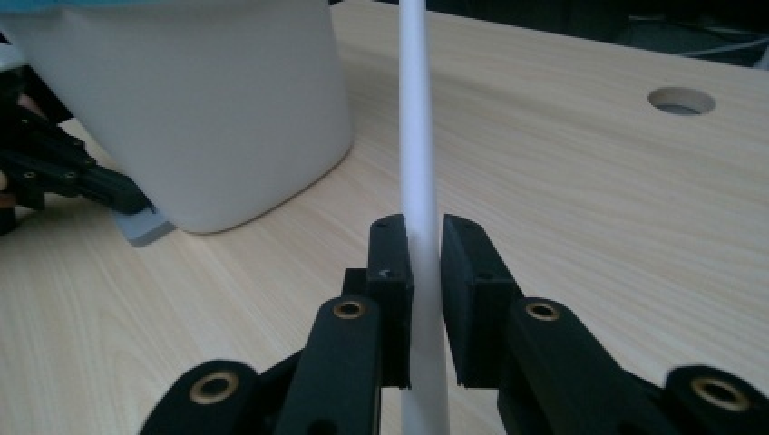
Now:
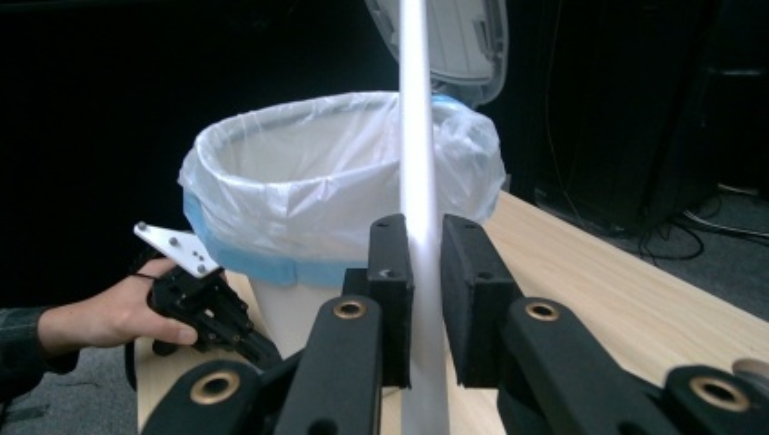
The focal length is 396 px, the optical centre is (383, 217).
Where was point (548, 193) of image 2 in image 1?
hidden
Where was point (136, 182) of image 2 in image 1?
out of view
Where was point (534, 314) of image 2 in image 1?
on the gripper
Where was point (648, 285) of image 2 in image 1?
[563, 52]
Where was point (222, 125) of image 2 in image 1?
out of view
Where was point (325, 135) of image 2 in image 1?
out of view
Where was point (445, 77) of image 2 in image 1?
out of view
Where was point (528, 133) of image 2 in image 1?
out of view
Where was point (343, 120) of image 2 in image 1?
out of view
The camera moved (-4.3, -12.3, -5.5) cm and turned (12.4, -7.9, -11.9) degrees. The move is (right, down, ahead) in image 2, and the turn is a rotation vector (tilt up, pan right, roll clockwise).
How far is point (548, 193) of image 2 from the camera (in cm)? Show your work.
In image 1: hidden, so can't triangulate
Estimated depth ≈ 175.2 cm
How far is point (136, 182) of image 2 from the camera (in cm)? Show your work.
In image 1: out of view, so can't triangulate
Estimated depth ≈ 105.4 cm
